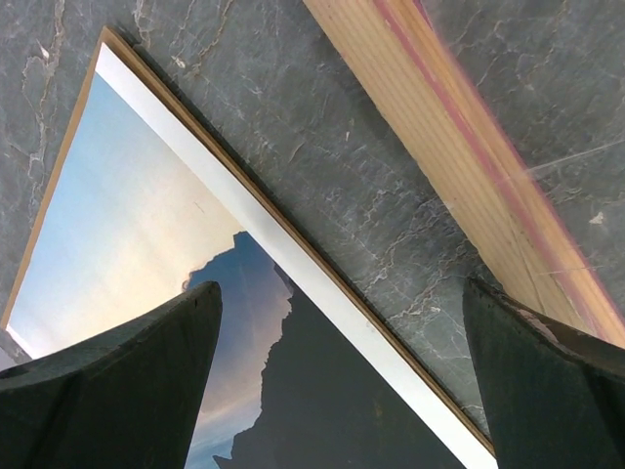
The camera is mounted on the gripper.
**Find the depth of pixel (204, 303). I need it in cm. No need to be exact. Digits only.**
13

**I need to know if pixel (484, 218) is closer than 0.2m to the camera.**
Yes

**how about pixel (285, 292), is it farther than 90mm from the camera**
Yes

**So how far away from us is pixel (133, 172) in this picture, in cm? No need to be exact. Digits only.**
20

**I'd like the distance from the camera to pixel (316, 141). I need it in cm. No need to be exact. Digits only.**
15

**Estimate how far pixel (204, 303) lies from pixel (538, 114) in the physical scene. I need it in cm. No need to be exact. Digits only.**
11

